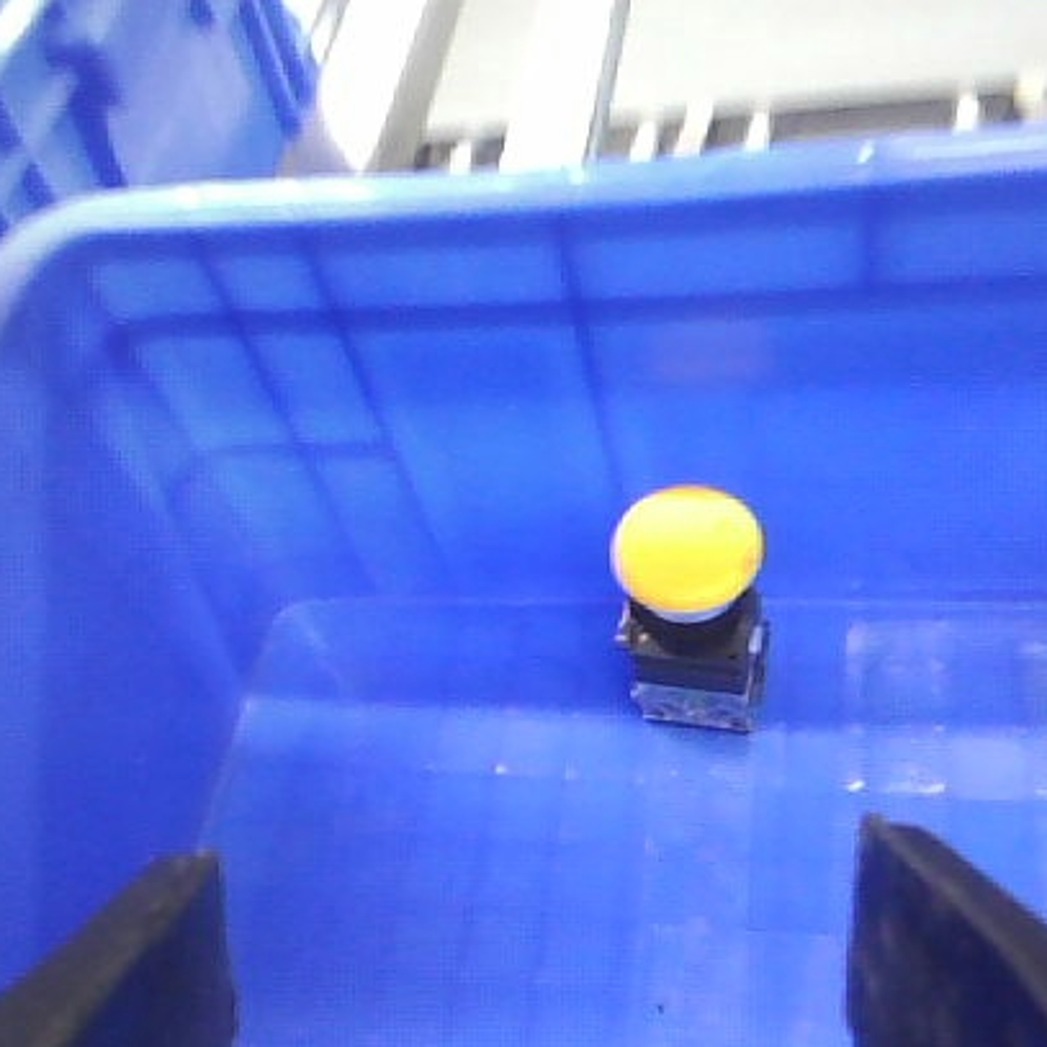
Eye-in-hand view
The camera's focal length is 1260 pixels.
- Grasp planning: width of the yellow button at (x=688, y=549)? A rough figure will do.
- approximately 4 cm
